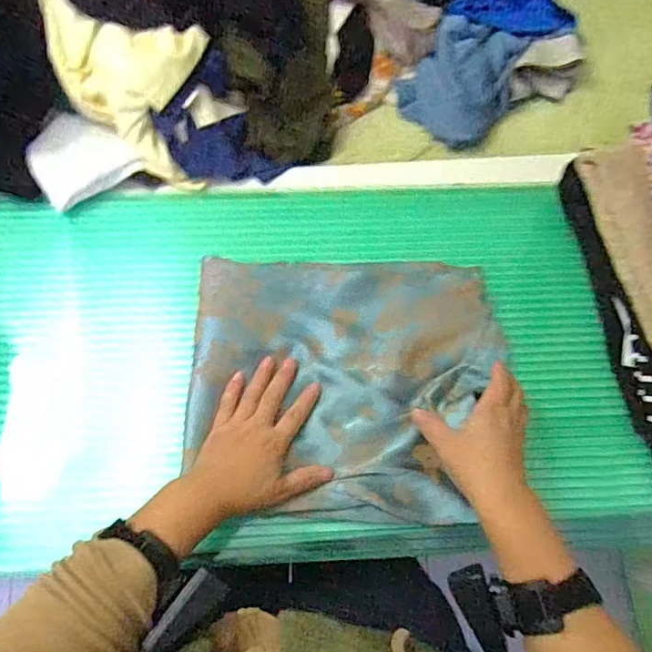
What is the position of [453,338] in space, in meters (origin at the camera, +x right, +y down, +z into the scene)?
(0.132, 0.016, 0.531)

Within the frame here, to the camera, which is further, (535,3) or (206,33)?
(535,3)

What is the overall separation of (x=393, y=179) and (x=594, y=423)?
36.1 centimetres

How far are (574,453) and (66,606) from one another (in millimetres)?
482

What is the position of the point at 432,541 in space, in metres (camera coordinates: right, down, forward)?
(0.099, 0.201, 0.457)

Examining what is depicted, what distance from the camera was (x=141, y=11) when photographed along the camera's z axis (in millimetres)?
597

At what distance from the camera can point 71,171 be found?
0.602 metres

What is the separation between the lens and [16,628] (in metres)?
0.310

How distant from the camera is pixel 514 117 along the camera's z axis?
0.718 metres

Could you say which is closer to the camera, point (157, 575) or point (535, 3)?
point (157, 575)

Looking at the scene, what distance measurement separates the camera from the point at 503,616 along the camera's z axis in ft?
1.225

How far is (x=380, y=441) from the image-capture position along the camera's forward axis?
489 mm

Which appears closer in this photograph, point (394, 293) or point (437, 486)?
point (437, 486)

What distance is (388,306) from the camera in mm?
549

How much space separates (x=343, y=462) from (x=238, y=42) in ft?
1.571

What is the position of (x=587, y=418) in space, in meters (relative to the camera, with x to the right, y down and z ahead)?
(0.275, 0.099, 0.530)

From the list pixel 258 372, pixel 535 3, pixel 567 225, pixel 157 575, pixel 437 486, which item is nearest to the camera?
pixel 157 575

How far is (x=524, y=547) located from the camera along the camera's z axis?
0.373 meters

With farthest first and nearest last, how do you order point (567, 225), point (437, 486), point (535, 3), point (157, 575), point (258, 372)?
point (535, 3), point (567, 225), point (258, 372), point (437, 486), point (157, 575)

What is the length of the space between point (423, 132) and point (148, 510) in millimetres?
571

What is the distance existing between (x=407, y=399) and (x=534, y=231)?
0.842ft

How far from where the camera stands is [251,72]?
0.633 metres

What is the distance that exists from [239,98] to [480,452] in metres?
0.482
